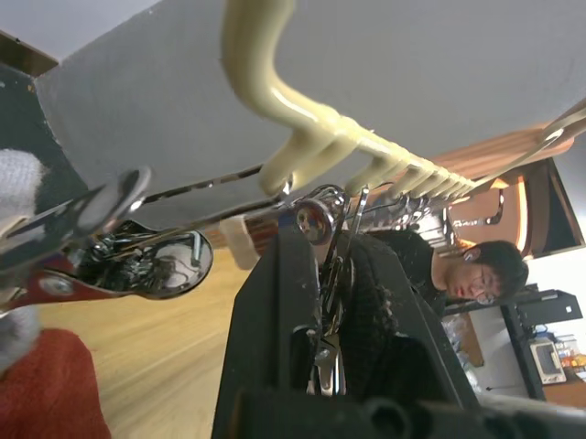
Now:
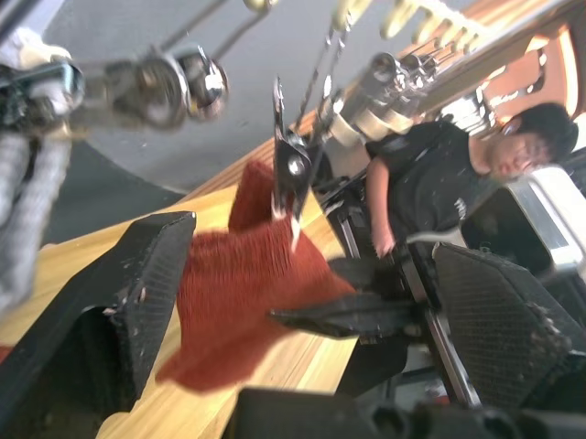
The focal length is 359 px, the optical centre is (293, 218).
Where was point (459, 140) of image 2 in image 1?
[423, 253]
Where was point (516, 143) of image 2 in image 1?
[474, 271]
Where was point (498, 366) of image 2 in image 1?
on the gripper
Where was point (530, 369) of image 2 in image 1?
on the gripper
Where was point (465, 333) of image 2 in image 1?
on the gripper
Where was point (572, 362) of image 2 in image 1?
on the gripper
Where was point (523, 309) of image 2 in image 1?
on the gripper
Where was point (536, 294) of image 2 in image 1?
on the gripper
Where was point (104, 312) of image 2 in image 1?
on the gripper
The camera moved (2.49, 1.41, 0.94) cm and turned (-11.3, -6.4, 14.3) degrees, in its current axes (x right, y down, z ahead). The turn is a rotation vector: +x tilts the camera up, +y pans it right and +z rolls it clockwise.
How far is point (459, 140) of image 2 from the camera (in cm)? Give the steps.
Same point in image 1: (423, 253)
Lens distortion: small
Without the rotation = (423, 253) rotated by (11.3, 6.4, -14.3) degrees = (468, 142)
Disparity in x = 468 − 459 = 9 px, too small to triangulate
Estimated depth ≈ 100.4 cm
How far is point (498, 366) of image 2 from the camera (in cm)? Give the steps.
Same point in image 1: it moves with the camera, so can't triangulate
Estimated depth ≈ 7.2 cm
